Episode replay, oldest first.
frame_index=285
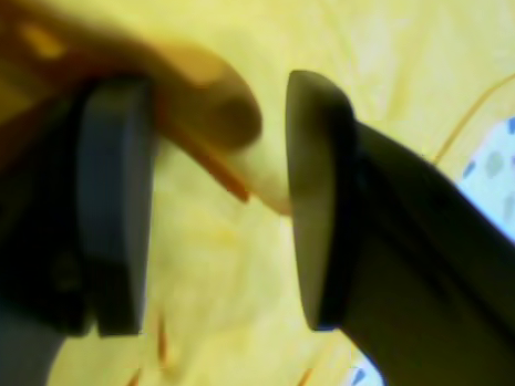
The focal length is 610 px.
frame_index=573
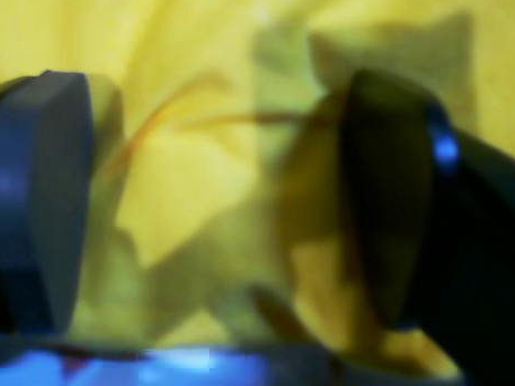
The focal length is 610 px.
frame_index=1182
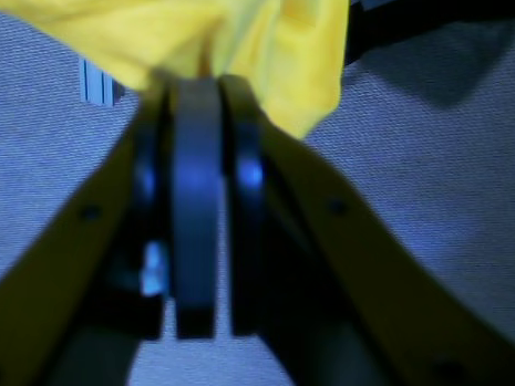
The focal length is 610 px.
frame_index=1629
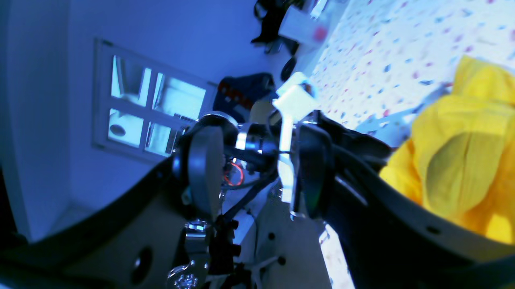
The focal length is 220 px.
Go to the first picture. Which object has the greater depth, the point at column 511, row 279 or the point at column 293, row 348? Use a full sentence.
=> Between the point at column 511, row 279 and the point at column 293, row 348, the one lying at greater depth is the point at column 293, row 348.
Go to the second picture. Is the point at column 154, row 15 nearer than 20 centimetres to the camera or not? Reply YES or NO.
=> YES
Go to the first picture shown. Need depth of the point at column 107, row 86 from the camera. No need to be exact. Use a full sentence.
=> From where the picture was taken, the point at column 107, row 86 is about 11 centimetres away.
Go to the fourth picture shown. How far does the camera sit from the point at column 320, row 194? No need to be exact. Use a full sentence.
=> The image puts the point at column 320, row 194 at a depth of 8 centimetres.
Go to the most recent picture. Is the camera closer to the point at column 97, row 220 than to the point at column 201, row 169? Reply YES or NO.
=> YES
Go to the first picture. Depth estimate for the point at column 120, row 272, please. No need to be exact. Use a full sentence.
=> From the lens, the point at column 120, row 272 is about 8 centimetres away.
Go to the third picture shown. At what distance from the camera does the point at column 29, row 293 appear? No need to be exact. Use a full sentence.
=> The point at column 29, row 293 has a depth from the camera of 7 centimetres.
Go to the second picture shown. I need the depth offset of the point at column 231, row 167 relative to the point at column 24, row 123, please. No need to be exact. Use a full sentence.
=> The difference in camera distance, the point at column 231, row 167 minus the point at column 24, row 123, is 3 centimetres.
